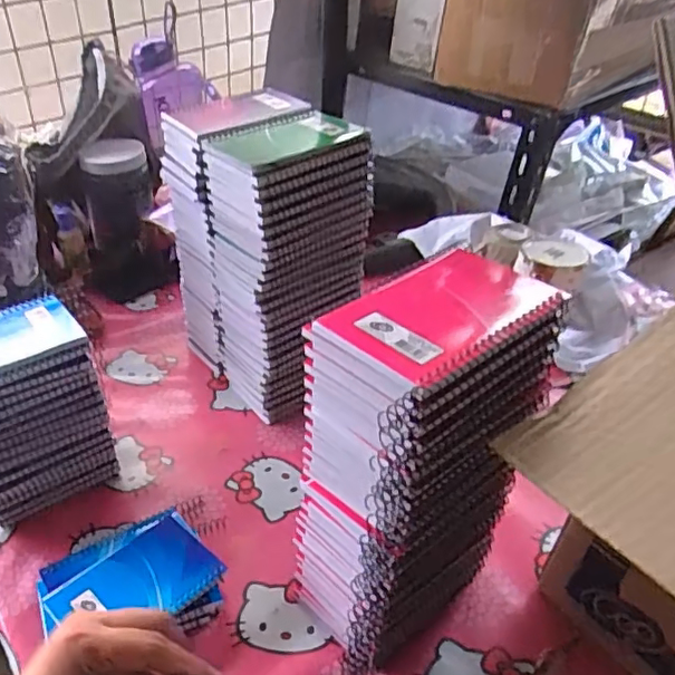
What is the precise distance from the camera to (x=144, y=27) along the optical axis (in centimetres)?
106.6

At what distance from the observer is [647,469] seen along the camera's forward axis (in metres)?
0.327

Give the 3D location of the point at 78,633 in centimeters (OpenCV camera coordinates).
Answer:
(-13.7, 15.7, 30.1)

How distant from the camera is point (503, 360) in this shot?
38.0 centimetres

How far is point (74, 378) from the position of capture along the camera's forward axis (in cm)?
52.8

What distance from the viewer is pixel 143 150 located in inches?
36.19

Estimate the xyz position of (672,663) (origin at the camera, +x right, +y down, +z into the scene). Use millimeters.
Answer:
(235, 235, 471)

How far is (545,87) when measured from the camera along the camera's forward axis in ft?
3.340

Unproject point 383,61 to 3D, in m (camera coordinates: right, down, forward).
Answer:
(0.065, -0.465, 1.202)

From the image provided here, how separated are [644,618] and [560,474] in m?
0.231

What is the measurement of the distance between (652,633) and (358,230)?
41.8 cm

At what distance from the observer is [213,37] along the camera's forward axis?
1172mm

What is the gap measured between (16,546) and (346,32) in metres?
1.005

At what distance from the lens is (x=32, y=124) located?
1000mm

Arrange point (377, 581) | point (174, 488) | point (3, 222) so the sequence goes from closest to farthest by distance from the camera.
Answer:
point (377, 581) → point (174, 488) → point (3, 222)

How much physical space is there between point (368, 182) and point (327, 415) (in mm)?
307

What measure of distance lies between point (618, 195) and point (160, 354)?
928 millimetres

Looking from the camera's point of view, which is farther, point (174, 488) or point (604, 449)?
point (174, 488)

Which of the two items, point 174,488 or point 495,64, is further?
point 495,64

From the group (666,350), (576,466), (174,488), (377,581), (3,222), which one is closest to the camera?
(576,466)

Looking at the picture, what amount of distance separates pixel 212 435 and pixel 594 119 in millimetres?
1381

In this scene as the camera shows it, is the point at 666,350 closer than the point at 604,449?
No

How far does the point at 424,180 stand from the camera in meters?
1.129
